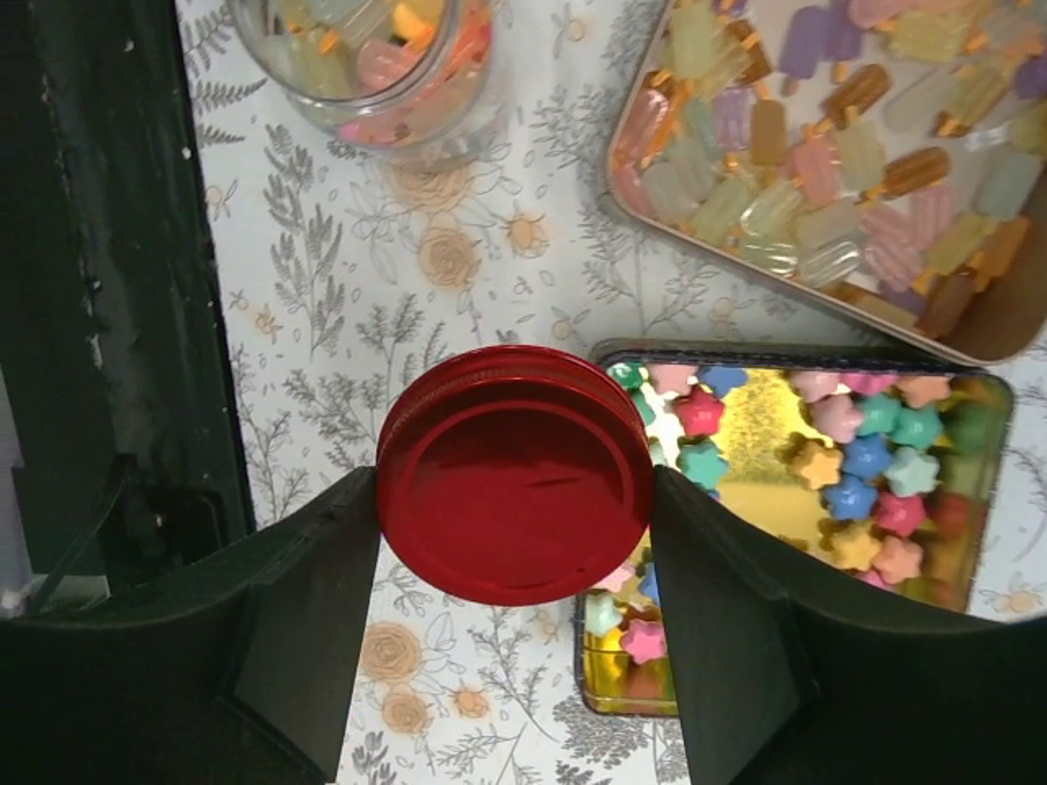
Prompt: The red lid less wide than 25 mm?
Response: no

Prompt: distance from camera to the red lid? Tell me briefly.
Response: The depth is 140 mm.

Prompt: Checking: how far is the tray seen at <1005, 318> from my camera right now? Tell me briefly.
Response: Somewhere near 263 mm.

